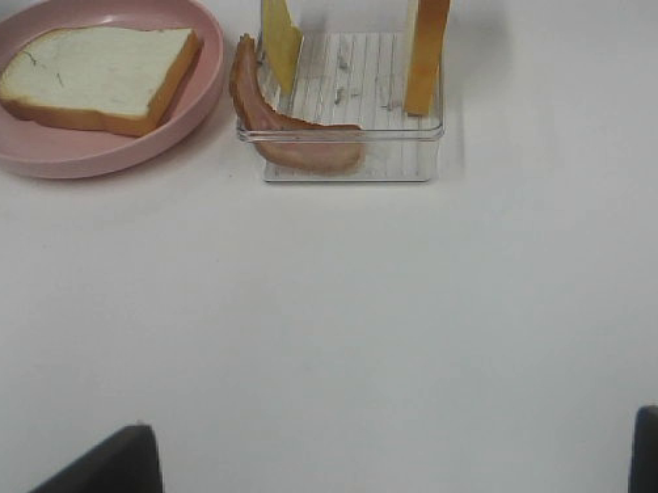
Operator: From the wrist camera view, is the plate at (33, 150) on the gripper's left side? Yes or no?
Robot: Yes
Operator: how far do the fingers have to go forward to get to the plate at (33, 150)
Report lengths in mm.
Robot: Something like 371 millimeters.
